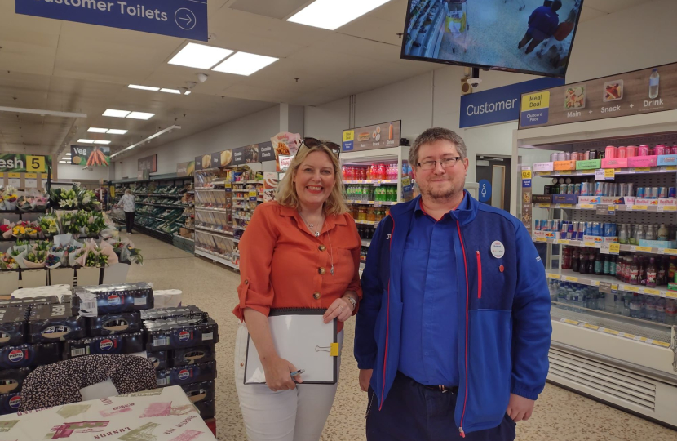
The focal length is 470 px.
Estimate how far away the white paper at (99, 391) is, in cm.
189.8
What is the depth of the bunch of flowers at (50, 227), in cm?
509.8
